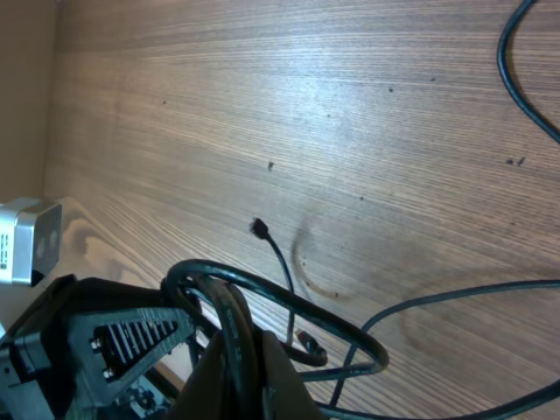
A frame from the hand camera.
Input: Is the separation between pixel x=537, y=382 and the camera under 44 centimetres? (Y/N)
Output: Y
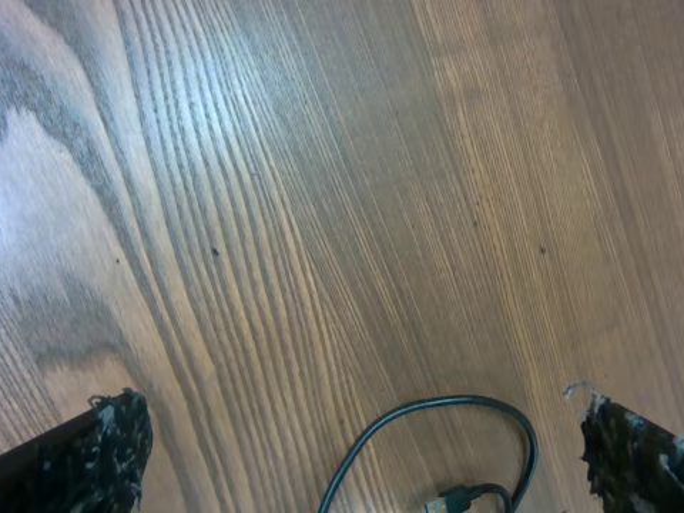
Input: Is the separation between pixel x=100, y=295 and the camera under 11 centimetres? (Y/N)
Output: N
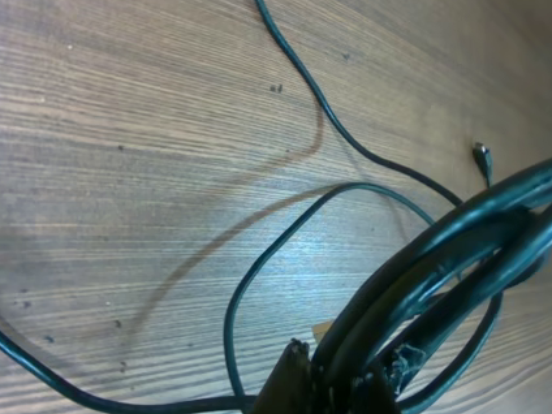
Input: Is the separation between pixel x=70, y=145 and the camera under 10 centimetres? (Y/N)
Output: N
